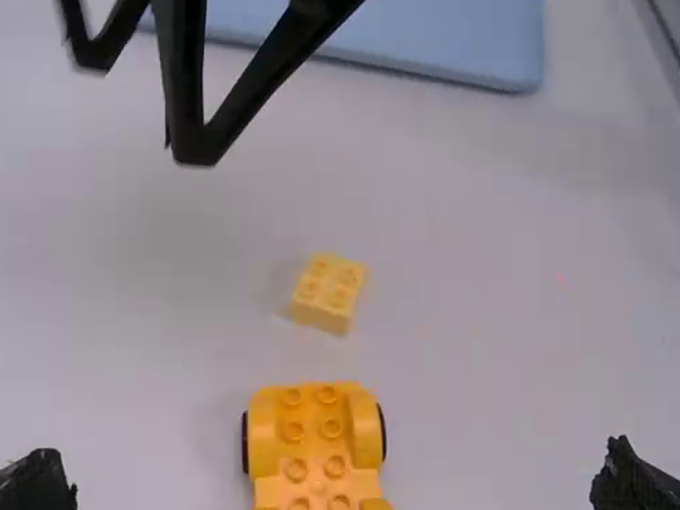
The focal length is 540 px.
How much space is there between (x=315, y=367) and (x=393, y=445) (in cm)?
5.5

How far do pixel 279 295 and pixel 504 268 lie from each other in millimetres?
138

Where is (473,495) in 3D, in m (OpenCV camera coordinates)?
(0.060, 0.108, 0.237)

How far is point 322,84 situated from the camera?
0.44 meters

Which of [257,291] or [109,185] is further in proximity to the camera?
[109,185]

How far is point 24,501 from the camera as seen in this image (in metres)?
0.08

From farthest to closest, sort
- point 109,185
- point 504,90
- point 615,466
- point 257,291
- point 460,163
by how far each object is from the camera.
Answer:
point 504,90
point 460,163
point 109,185
point 257,291
point 615,466

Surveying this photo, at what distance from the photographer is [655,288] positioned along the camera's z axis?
33.1cm

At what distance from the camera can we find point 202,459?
0.774ft

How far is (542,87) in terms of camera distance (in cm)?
47.4

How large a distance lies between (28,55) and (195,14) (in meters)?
0.37

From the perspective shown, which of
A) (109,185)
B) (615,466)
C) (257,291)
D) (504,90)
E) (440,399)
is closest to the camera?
(615,466)

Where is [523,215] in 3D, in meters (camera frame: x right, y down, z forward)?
(0.122, -0.026, 0.363)

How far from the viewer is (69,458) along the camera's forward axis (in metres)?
0.23

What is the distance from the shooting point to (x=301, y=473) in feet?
0.71

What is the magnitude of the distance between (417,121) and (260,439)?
0.29m

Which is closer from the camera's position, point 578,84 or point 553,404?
point 553,404

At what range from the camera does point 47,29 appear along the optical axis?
468mm

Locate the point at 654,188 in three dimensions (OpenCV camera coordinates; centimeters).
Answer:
(22.7, -4.8, 39.6)

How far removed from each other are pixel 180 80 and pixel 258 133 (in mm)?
239

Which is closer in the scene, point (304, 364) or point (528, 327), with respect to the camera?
point (304, 364)

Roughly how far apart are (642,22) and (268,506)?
2.002 feet

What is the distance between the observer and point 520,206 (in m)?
0.37
